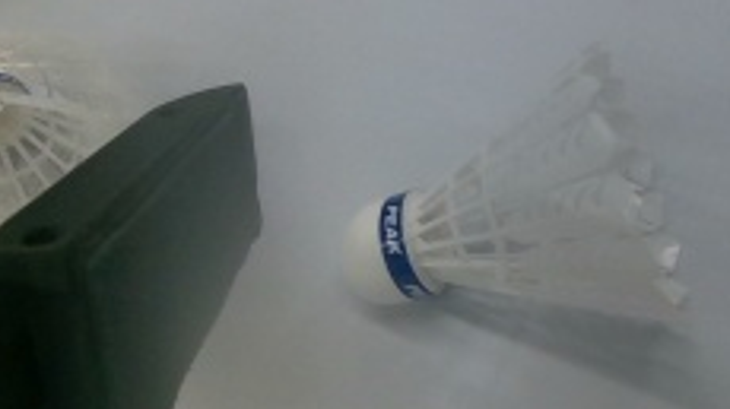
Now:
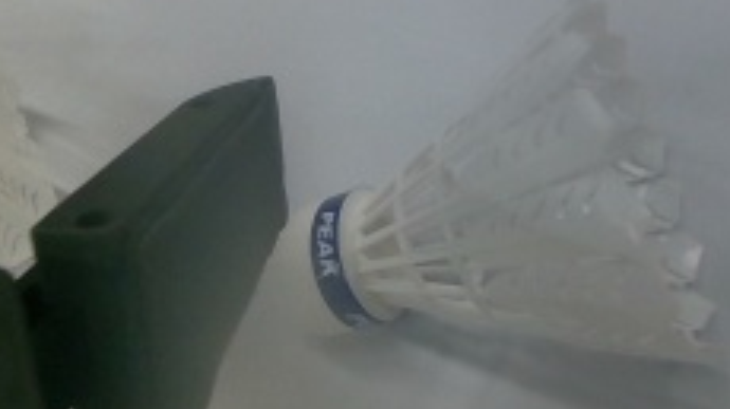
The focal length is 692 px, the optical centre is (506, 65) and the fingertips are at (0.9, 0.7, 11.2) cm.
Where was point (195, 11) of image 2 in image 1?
[264, 42]
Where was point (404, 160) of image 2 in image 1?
[454, 167]
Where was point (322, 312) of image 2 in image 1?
[383, 284]
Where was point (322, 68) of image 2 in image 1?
[373, 94]
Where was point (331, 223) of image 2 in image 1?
[395, 214]
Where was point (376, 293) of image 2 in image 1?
[428, 269]
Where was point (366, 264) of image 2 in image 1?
[423, 246]
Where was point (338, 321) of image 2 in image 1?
[396, 291]
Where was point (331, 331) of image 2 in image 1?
[387, 301]
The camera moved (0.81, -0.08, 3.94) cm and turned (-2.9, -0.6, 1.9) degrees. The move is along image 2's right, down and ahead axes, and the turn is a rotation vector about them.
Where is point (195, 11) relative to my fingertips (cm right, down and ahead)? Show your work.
In image 1: (264, 42)
Lens distortion: small
Without the rotation = (264, 42) rotated by (2.9, 0.6, -1.9) degrees = (270, 15)
Disparity in x = 270 - 195 = 75 px
Pixels from centre = 270 - 506 = -236 px
Depth = (focal length * move right - pixels from centre * move ahead) / disparity = (692 * 0.81 - (-236) * 3.94) / 75 = (560.52 - (-929.84)) / 75 = 1490.36 / 75 = 19.9 cm
Right of the camera = (x - centre x) * depth / focal length = (195 - 506) * 19.9 / 692 = -8.9 cm
Down from the camera = (y - centre y) * depth / focal length = (11 - 65) * 19.9 / 692 = -1.6 cm
Offset = (right, down, depth) - fingertips = (-8.9, -1.6, 19.9) - (0.9, 0.7, 11.2) = (-9.8, -2.3, 8.7) cm
Between the fingers? no
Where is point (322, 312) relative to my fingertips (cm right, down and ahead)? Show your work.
In image 1: (383, 284)
Lens distortion: small
Without the rotation = (383, 284) rotated by (2.9, 0.6, -1.9) degrees = (399, 249)
Disparity in x = 399 - 322 = 77 px
Pixels from centre = 399 - 506 = -107 px
Depth = (focal length * move right - pixels from centre * move ahead) / disparity = (692 * 0.81 - (-107) * 3.94) / 77 = (560.52 - (-421.58)) / 77 = 982.1 / 77 = 12.8 cm
Right of the camera = (x - centre x) * depth / focal length = (322 - 506) * 12.8 / 692 = -3.4 cm
Down from the camera = (y - centre y) * depth / focal length = (312 - 65) * 12.8 / 692 = 4.6 cm
Offset = (right, down, depth) - fingertips = (-3.4, 4.6, 12.8) - (0.9, 0.7, 11.2) = (-4.3, 3.9, 1.6) cm
Between the fingers? no
